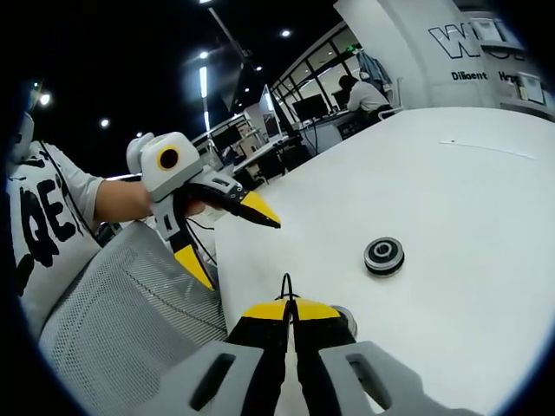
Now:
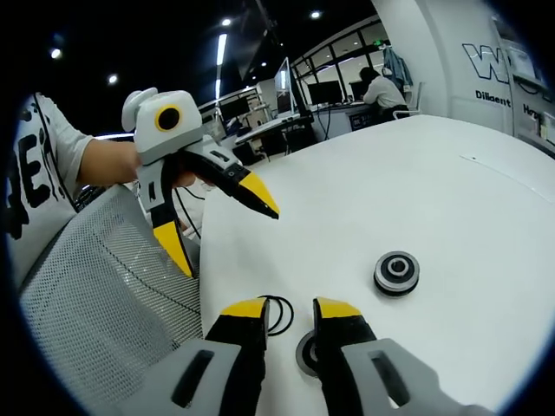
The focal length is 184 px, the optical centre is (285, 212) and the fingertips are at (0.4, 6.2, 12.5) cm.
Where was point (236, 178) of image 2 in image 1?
[237, 199]
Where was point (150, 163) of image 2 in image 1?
[161, 199]
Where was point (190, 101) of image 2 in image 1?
[185, 141]
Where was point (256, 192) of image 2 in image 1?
[256, 208]
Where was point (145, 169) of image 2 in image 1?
[157, 205]
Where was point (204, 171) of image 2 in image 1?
[209, 197]
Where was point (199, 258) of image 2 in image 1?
[217, 275]
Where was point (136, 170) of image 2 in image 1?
[150, 207]
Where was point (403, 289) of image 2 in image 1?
[391, 267]
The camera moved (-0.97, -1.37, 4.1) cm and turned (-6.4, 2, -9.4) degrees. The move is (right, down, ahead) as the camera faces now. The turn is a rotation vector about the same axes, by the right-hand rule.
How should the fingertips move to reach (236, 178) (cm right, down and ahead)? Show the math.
Match in image 1: (237, 199)
Lens distortion: small
With the camera's turn undone = (237, 199) rotated by (6.4, -2, 9.4) degrees = (234, 169)
Disparity in y = 169 − 178 = -9 px, too small to triangulate
Depth ≈ 16.7 cm
Right of the camera ≈ -4.7 cm
Down from the camera ≈ -3.2 cm
From the fingertips = (right, down, depth) − fingertips = (-4.7, -3.2, 16.7) − (0.4, 6.2, 12.5) = (-5.1, -9.4, 4.2) cm
Between the fingers? no
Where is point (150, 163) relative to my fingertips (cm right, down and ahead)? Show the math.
Match in image 1: (161, 199)
Lens distortion: too large to triangulate
Depth ≈ 15.0 cm
Right of the camera ≈ -14.2 cm
Down from the camera ≈ -5.2 cm
From the fingertips = (right, down, depth) − fingertips = (-14.2, -5.2, 15.0) − (0.4, 6.2, 12.5) = (-14.6, -11.4, 2.5) cm
Between the fingers? no
